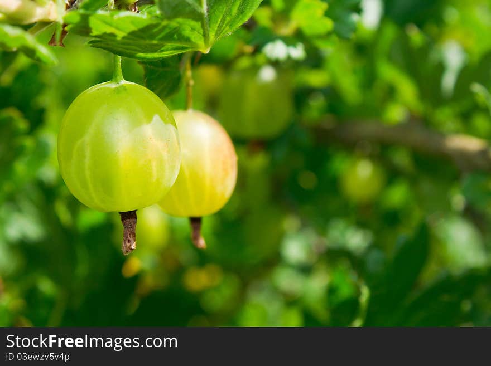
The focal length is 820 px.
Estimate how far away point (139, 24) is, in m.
0.119
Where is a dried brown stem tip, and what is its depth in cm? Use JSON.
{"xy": [129, 231], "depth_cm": 13.3}
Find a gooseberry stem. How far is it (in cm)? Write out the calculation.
Position in the image: (188, 81)
Opposite edges: (188, 53), (189, 108)
Size in the image = sqrt((189 - 188)^2 + (108 - 53)^2) = 55 px
Actual size ≈ 1.0 cm
Depth = focal length * actual size / size in the image = 820 * 1.0 / 55 = 14.9 cm
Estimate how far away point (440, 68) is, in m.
0.229
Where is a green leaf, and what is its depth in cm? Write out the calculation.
Position in the image: (135, 34)
Opposite edges: (65, 20), (202, 43)
Size in the image = sqrt((202 - 65)^2 + (43 - 20)^2) = 139 px
Actual size ≈ 2.1 cm
Depth = focal length * actual size / size in the image = 820 * 2.1 / 139 = 12.4 cm
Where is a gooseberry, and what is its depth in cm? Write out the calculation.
Position in the image: (118, 150)
Opposite edges: (120, 61), (128, 252)
Size in the image = sqrt((128 - 120)^2 + (252 - 61)^2) = 191 px
Actual size ≈ 3.0 cm
Depth = focal length * actual size / size in the image = 820 * 3.0 / 191 = 12.9 cm
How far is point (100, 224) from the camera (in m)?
0.225
